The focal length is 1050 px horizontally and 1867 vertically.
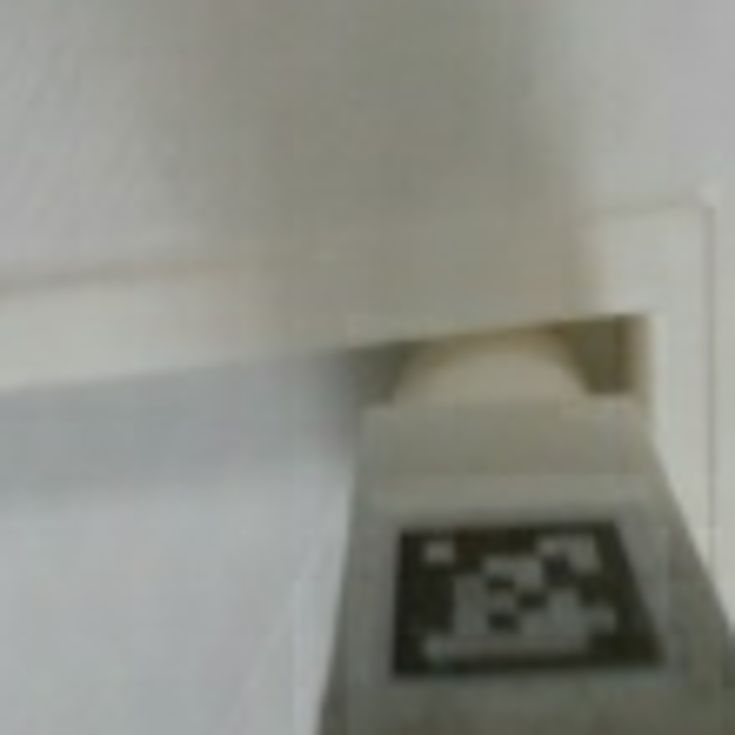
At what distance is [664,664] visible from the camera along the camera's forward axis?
0.072 m

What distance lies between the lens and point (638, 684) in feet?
0.233

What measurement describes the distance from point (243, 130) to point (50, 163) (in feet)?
0.071

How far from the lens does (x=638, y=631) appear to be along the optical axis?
0.075 m

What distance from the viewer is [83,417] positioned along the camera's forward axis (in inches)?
5.99

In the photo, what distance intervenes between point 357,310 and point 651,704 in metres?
0.058

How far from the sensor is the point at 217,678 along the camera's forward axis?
0.510 feet

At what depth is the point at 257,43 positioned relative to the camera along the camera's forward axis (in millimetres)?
118

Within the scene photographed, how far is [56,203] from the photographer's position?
12.2cm

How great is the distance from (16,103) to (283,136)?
0.029 metres

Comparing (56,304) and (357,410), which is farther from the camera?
(357,410)

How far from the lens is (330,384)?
14.8 centimetres

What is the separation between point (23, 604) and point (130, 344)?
45 millimetres

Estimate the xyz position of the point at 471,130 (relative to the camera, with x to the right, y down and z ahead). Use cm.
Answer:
(1.2, -1.5, 11.7)

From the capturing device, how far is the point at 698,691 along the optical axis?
70mm

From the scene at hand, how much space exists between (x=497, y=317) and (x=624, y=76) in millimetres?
21

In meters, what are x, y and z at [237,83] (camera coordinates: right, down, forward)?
(-0.014, -0.018, 0.119)

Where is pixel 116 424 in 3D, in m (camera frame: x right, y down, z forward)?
(-0.035, 0.004, 0.152)

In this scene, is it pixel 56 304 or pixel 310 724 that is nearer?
pixel 56 304
